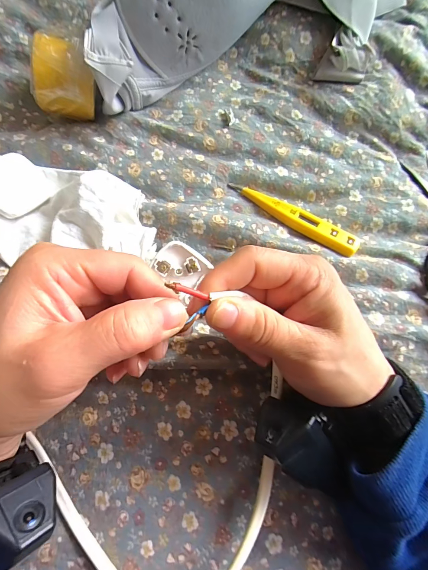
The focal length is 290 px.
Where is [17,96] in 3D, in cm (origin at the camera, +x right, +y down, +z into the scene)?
(-19.9, -19.2, 29.5)

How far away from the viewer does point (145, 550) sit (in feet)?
0.634

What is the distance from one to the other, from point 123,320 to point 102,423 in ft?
0.443

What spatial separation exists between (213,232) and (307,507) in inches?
8.63

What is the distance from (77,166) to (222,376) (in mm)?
229

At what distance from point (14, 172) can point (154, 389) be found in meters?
0.220

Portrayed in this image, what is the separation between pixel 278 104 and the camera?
0.287 meters

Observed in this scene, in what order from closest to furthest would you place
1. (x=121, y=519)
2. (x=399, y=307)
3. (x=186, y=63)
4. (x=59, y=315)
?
(x=59, y=315), (x=121, y=519), (x=399, y=307), (x=186, y=63)

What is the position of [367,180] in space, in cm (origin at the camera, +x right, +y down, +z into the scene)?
(14.4, -9.9, 27.3)

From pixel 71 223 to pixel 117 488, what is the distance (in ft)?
0.660

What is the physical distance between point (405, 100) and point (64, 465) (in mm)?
435

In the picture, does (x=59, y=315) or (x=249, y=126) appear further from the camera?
(x=249, y=126)

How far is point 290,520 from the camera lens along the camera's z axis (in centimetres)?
20.5

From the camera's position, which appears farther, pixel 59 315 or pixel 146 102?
pixel 146 102

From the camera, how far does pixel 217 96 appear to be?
0.294 meters

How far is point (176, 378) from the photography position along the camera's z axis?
0.217 metres

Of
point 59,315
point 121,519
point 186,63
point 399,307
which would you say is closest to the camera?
point 59,315

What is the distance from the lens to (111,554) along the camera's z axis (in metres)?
0.194

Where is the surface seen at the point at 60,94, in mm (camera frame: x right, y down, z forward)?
(-135, -167, 255)

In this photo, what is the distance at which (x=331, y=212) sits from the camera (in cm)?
26.8

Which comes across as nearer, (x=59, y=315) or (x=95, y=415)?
(x=59, y=315)

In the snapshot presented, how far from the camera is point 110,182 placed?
9.99 inches

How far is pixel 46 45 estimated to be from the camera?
9.36 inches
